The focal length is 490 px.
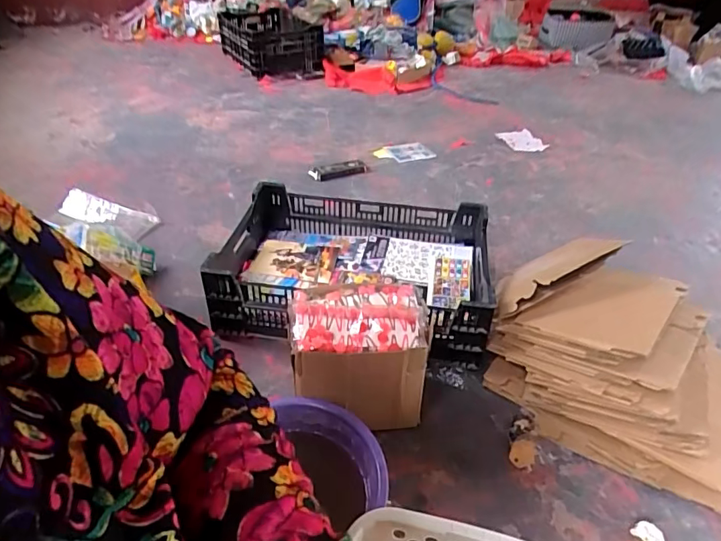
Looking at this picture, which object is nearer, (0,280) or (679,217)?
(0,280)

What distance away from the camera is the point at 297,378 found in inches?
32.98

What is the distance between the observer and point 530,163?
6.213 ft

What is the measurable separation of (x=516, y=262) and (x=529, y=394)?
0.534 metres

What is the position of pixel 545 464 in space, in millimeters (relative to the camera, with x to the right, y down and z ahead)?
(329, 345, 874)

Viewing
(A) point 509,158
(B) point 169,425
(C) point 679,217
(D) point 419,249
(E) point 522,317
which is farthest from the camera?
(A) point 509,158

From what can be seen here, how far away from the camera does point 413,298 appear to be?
88.9 cm

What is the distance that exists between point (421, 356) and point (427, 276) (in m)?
0.410

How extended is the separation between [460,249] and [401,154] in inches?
29.75

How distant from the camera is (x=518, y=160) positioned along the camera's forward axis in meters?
1.925

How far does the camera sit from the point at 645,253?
1.389 meters

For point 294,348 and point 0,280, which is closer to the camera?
point 0,280

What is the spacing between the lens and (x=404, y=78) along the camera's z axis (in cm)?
247.2

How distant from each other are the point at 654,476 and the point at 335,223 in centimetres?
90.6

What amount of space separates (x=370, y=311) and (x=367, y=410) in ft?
0.703

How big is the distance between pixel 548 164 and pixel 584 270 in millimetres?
1041

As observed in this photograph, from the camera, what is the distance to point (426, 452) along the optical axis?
897 mm

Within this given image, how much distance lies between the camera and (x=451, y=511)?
819 millimetres

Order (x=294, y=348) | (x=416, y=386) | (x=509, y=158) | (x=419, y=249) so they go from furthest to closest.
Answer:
(x=509, y=158), (x=419, y=249), (x=416, y=386), (x=294, y=348)

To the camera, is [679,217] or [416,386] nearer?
[416,386]

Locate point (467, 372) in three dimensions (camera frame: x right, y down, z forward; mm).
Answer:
(230, 220, 1055)

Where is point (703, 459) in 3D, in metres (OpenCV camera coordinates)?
(0.579, 0.319, 0.829)

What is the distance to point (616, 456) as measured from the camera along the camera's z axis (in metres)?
0.885
